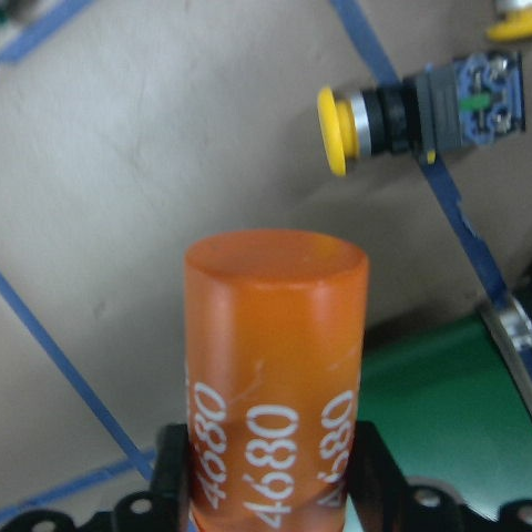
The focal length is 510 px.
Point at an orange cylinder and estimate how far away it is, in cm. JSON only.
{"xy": [274, 377], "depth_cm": 11.0}
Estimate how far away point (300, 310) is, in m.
0.106
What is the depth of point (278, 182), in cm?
25.7
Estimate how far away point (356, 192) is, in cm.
25.2
